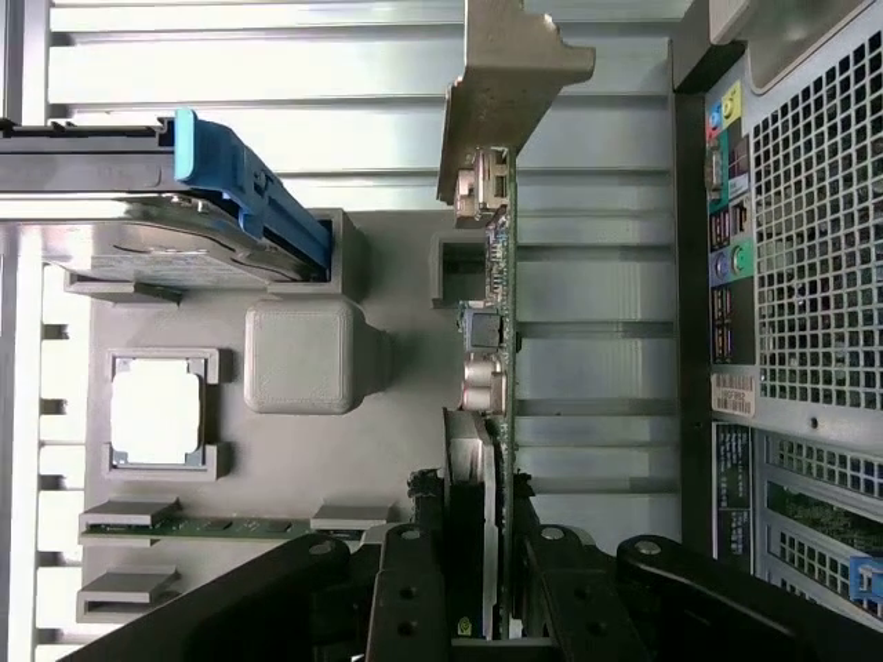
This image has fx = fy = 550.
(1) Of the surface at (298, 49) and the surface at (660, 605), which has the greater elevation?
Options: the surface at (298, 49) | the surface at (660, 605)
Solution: the surface at (660, 605)
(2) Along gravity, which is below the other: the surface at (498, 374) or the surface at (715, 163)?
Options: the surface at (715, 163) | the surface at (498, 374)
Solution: the surface at (715, 163)
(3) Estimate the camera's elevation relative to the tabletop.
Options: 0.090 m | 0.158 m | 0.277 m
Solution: 0.277 m
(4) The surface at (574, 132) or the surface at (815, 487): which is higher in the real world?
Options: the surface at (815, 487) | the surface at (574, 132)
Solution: the surface at (815, 487)
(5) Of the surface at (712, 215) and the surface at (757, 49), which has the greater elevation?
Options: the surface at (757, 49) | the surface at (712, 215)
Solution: the surface at (757, 49)
